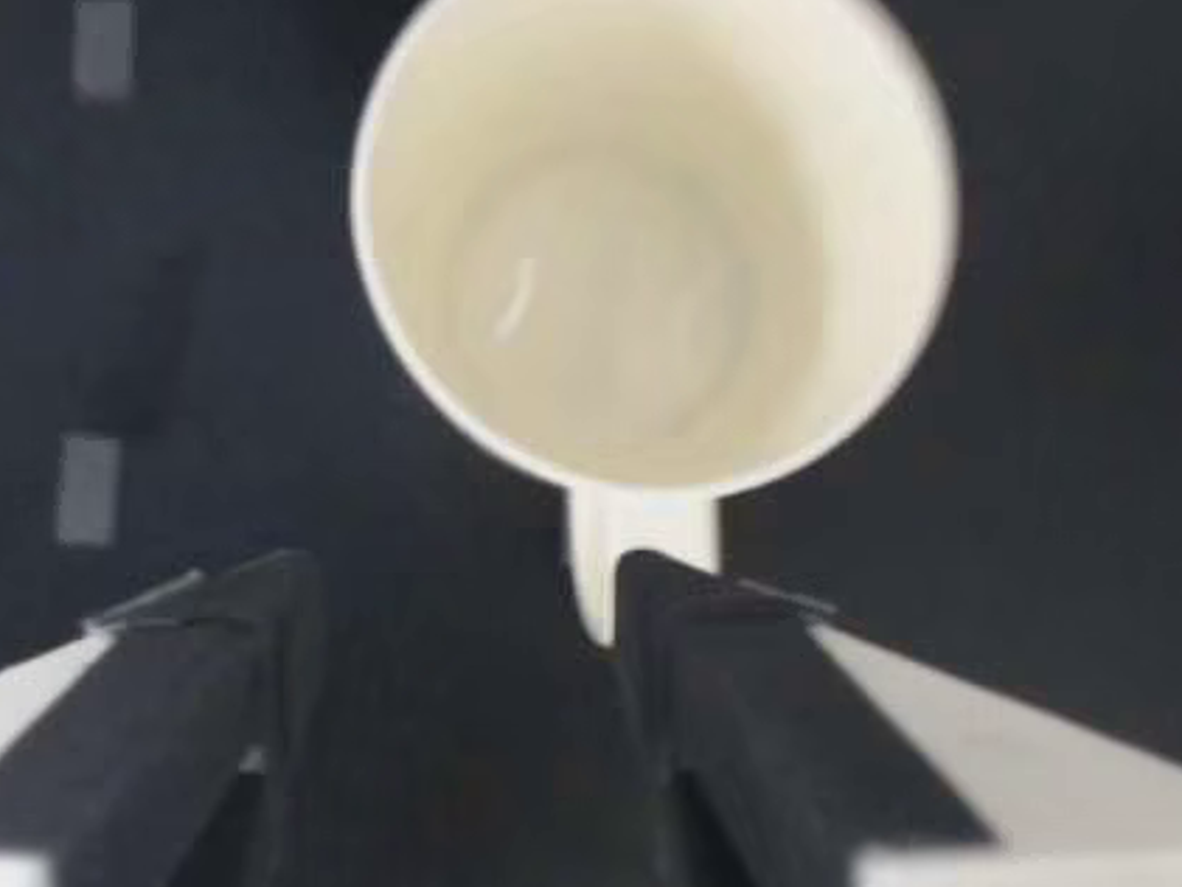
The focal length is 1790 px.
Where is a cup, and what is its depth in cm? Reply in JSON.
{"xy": [655, 209], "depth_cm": 32.5}
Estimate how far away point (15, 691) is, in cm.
9.2
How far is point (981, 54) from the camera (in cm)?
33.0
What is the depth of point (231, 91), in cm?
32.5
